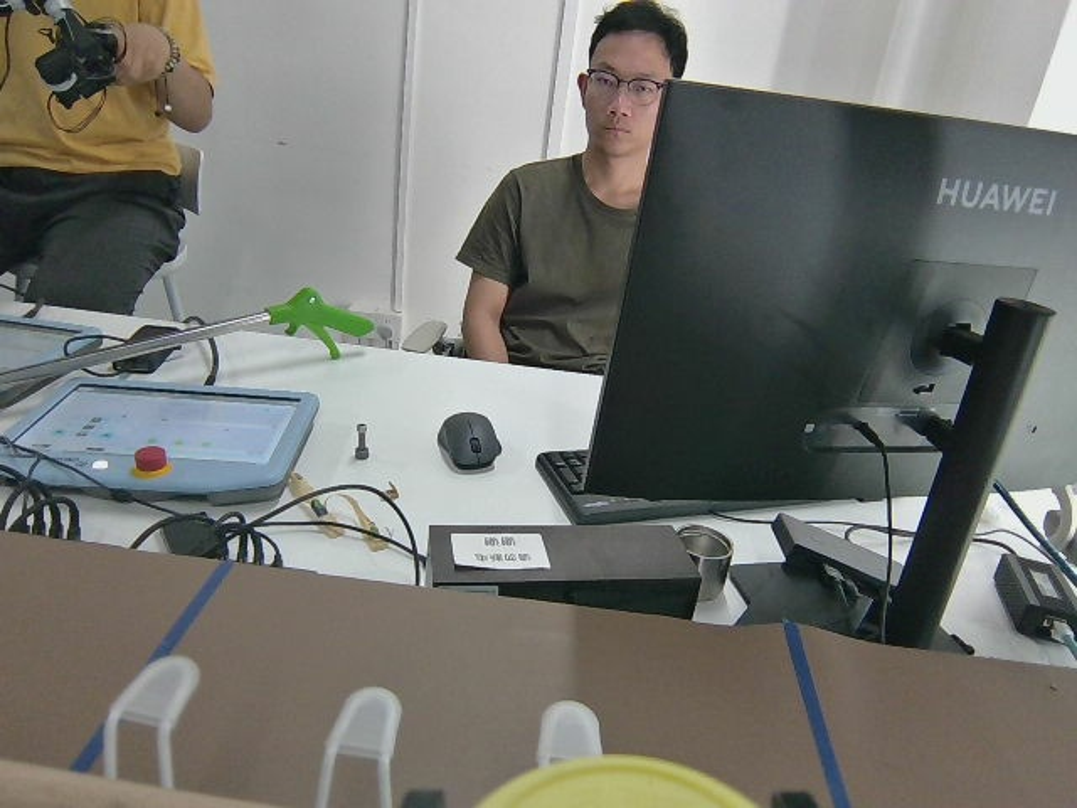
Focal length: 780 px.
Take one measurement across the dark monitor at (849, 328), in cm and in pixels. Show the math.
Physical span ≈ 32.0 cm
Edges: (829, 499), (877, 108)
Span in the image = √((877 - 829)² + (499 - 108)²) = 394 px
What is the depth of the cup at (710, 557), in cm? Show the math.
Physical span ≈ 6.4 cm
Edges: (701, 526), (721, 592)
Span in the image = √((721 - 701)² + (592 - 526)²) = 69 px
Depth = focal length × physical span / span in the image = 780 × 6.4 / 69 = 72.3 cm
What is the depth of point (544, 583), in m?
0.632
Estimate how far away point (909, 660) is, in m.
0.534
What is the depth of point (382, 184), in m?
2.319
